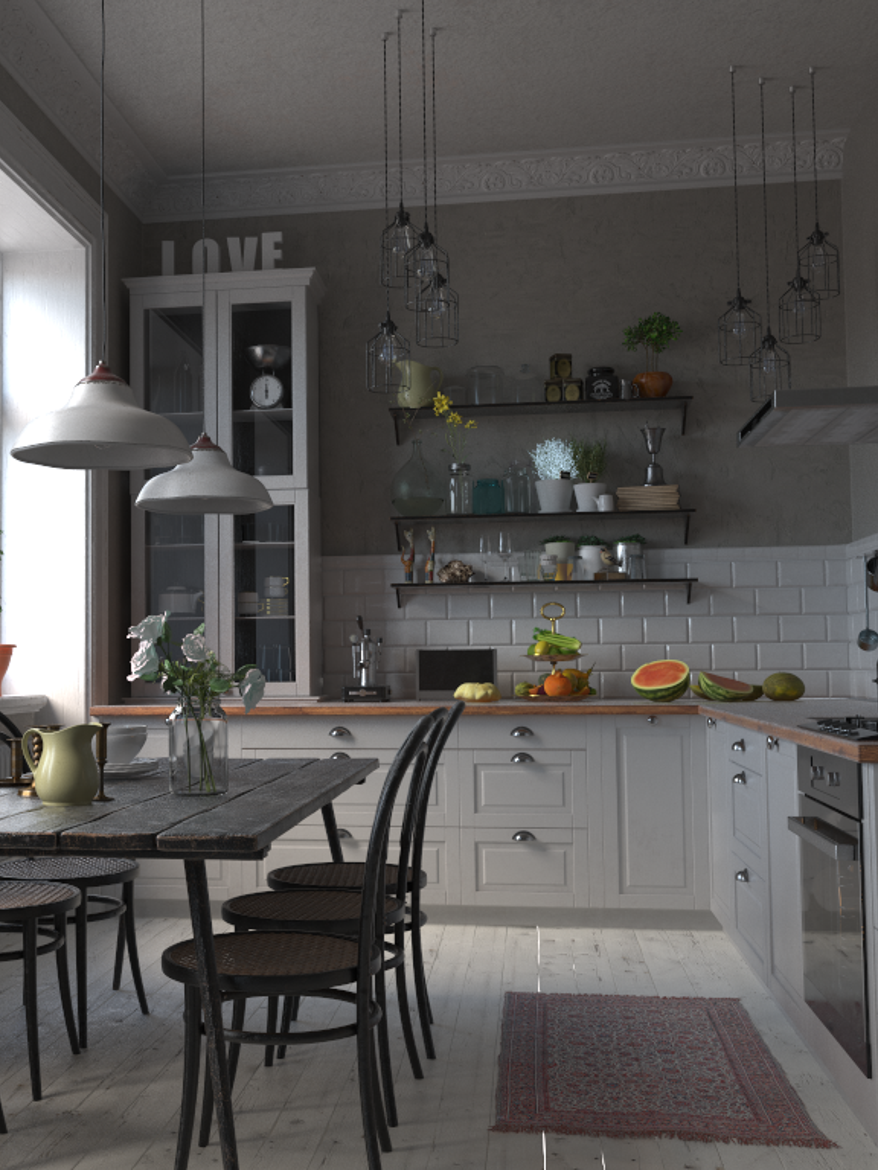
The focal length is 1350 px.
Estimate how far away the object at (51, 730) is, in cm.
299.2
